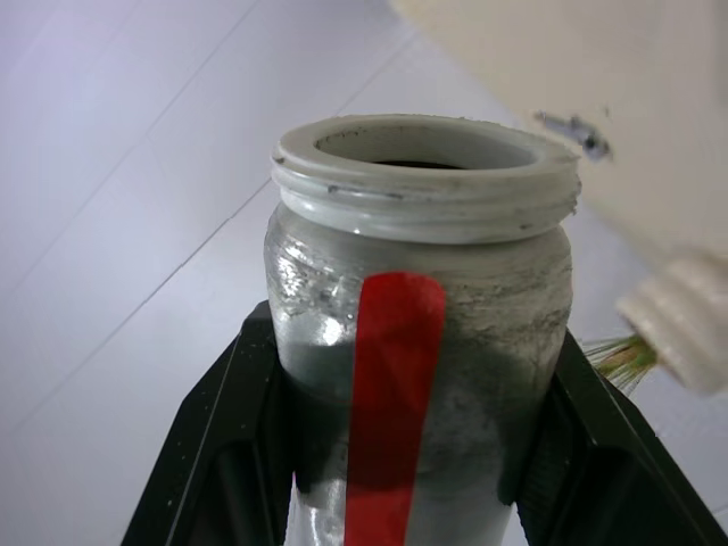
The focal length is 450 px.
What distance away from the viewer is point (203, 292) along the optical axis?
2.562 ft

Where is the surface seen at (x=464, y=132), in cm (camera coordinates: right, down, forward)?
(1.6, -2.3, 7.3)

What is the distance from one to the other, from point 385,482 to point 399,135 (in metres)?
0.054

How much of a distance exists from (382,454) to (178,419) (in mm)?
29

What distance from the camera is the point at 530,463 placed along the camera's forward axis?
73mm

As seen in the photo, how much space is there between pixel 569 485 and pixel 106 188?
93.5cm

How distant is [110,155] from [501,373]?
0.931 metres

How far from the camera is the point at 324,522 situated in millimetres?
76

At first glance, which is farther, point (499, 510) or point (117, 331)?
point (117, 331)

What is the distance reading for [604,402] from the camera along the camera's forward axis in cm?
6.5

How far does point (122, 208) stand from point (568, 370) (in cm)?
89.7

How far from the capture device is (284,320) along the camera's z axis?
0.065 m

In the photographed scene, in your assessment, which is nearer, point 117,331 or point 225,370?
point 225,370

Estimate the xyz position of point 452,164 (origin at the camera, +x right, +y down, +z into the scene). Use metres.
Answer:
(0.015, -0.019, 0.075)

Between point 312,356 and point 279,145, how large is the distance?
1.21 inches

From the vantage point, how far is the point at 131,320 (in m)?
0.830

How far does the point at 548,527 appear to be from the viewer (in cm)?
6.7

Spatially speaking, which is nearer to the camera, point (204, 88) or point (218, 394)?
point (218, 394)

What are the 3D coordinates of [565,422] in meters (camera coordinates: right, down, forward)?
(0.029, 0.021, 0.063)

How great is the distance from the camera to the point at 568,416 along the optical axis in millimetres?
63

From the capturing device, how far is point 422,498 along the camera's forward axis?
6.8 centimetres
